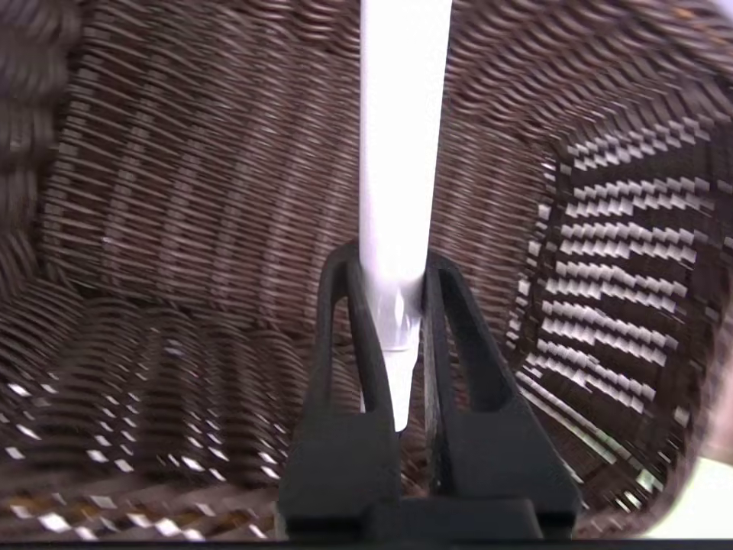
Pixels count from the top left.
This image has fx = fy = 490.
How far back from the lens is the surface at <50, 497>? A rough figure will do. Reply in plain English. In camera coordinates, the surface at <50, 497> has a depth of 4 inches.
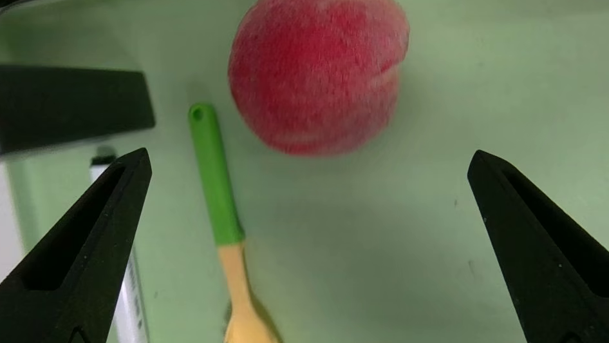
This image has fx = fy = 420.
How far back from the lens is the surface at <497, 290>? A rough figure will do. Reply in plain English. In camera coordinates, the surface at <497, 290> has a depth of 8 inches.
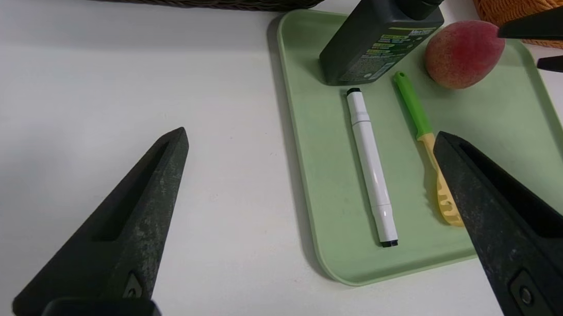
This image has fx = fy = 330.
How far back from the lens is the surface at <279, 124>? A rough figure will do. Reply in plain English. In camera coordinates, the surface at <279, 124> has a depth of 12 inches.
